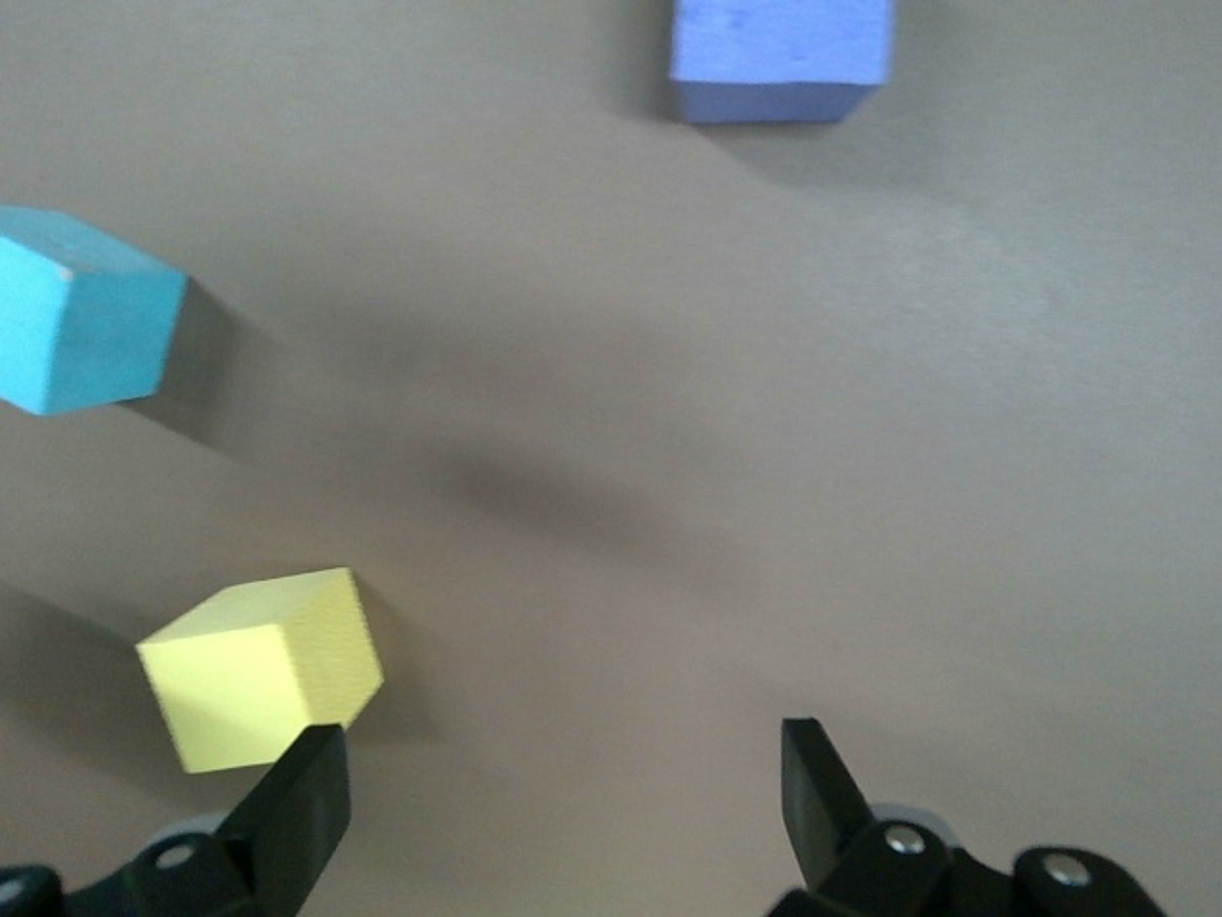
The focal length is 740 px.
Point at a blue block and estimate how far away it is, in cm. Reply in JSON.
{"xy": [90, 304], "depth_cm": 27.5}
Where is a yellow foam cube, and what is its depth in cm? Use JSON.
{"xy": [270, 660], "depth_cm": 28.3}
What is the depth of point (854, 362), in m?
0.288
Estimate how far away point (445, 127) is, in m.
0.287
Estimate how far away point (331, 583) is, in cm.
32.2
